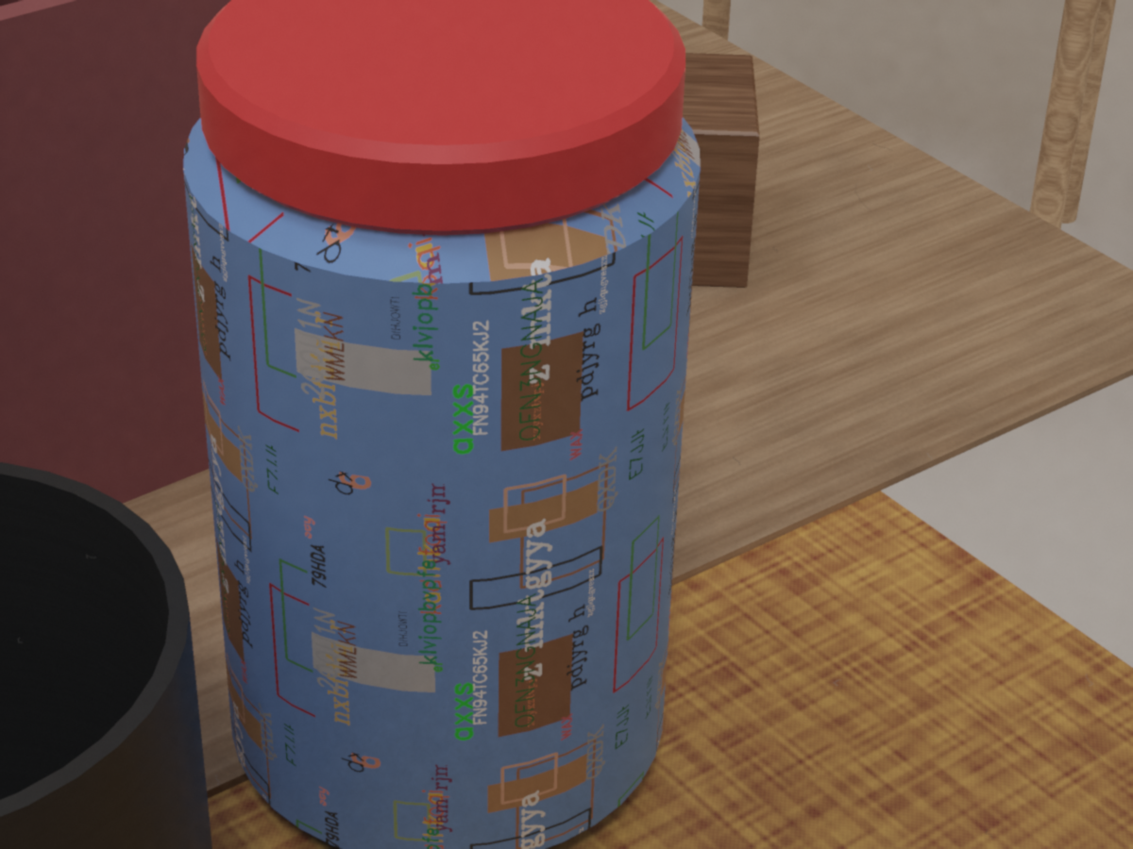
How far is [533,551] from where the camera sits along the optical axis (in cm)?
35.5

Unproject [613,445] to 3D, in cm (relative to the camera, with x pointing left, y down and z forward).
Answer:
(-0.8, 0.3, 35.3)

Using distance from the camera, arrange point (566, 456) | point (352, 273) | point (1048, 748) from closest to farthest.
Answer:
point (352, 273) < point (566, 456) < point (1048, 748)

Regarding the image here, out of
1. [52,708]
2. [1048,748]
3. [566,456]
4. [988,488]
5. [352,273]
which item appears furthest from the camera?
[988,488]

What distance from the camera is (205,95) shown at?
0.334 meters

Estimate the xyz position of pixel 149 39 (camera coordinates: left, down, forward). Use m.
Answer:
(0.083, -0.076, 0.434)

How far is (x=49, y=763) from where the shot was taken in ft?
1.293

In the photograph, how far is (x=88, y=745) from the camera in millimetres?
388

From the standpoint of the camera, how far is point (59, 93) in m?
0.427

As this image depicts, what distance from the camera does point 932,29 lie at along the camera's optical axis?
262.8 centimetres

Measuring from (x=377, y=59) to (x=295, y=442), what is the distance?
61mm

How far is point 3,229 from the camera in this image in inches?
17.07

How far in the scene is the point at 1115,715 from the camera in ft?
1.447

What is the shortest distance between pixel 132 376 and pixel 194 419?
0.022 meters

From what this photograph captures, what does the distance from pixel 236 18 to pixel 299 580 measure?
9.2cm

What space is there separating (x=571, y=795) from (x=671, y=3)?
2356mm

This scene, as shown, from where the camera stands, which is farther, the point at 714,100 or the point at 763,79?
the point at 763,79

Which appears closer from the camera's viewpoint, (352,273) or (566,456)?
(352,273)

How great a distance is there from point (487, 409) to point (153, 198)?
0.145m

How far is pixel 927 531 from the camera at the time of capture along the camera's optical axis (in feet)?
1.606

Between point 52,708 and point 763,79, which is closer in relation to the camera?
point 52,708

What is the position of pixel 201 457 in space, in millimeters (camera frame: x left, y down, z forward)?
(83, 7, 495)

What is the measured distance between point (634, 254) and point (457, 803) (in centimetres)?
10.9
